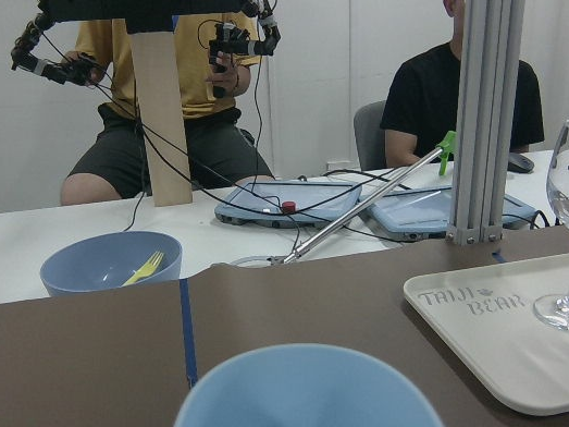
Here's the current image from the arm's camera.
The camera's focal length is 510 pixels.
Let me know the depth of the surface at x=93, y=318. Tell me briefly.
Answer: Roughly 56 centimetres from the viewpoint.
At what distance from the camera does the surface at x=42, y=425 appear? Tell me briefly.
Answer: Looks like 41 centimetres.
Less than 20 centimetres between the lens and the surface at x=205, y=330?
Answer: no
